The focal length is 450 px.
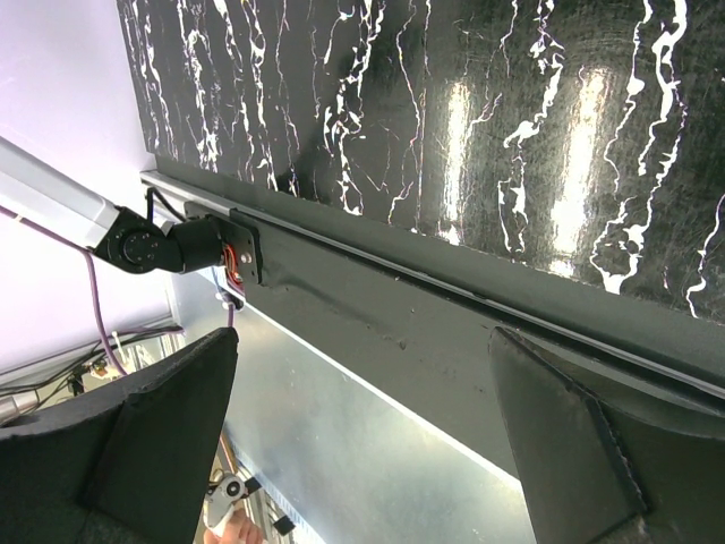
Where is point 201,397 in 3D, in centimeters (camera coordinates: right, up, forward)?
(-4.4, -3.2, 11.6)

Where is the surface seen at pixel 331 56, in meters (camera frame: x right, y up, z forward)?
(-0.028, 0.172, 0.343)

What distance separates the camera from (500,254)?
281 mm

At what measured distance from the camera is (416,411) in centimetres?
38.7

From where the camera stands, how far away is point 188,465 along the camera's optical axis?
10.8cm

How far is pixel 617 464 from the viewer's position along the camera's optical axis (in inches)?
2.89

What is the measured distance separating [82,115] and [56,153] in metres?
0.073

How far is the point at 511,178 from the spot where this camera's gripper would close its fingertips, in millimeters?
161

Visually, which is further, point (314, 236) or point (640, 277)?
point (314, 236)

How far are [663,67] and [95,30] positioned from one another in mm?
770

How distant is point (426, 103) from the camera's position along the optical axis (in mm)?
290

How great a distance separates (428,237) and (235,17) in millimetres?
297

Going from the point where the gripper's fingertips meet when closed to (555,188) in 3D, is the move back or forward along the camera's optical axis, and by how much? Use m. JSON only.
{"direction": "forward", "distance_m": 0.094}

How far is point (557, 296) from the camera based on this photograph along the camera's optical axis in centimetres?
26.5

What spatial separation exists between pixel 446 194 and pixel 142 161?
665 mm

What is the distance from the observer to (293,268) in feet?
1.559

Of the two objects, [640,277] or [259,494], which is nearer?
[640,277]

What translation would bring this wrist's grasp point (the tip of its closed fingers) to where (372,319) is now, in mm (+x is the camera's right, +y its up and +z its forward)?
(6, -18, 249)

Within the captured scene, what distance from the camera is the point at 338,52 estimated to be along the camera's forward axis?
1.101ft

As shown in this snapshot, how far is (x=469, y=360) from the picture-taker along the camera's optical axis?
0.324 metres

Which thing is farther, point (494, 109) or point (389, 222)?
point (389, 222)

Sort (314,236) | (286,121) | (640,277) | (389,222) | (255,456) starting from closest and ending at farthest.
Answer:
(640,277) → (389,222) → (286,121) → (314,236) → (255,456)

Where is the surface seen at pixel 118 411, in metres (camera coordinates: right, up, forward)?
(-0.045, -0.024, 0.079)

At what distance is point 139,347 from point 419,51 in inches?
31.46

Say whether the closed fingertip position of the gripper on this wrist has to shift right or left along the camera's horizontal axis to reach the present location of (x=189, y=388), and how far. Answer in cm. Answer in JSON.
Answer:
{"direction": "left", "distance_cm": 4.2}

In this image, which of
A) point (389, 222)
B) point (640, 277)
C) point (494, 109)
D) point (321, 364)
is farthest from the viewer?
point (321, 364)
